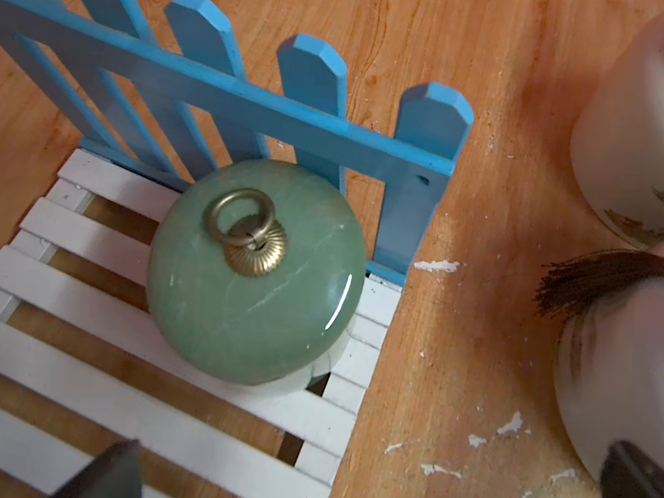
Distance from the end of the fingers to the sage green canister at (255, 273), please. No need to be exact. Tell me briefly.
8 cm in a straight line.

Give a pixel on the tape measure, and its distance along the optical axis in cm.
This image doesn't seem to have a tape measure in it.

